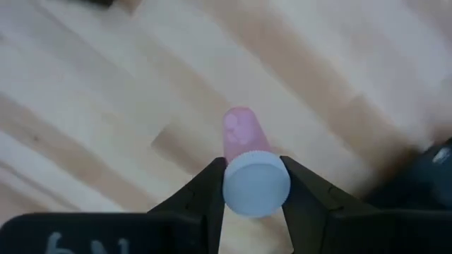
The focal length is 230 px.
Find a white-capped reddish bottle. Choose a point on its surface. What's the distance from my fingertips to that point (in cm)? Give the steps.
Where the fingertips would meet: at (250, 167), depth ≈ 10.9 cm
White-capped reddish bottle: at (256, 183), depth ≈ 8.4 cm
Ahead = object depth − fingertip depth = 8.4 − 10.9 = -2.5 cm
Right of the fingertips ≈ 0.0 cm
Down from the fingertips ≈ 0.1 cm
Distance = √(ahead² + right² + down²) = √((-2.5)² + 0.0² + 0.1²) = 2.5 cm
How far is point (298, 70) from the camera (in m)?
0.20
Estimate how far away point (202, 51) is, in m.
0.20
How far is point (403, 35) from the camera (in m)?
0.19
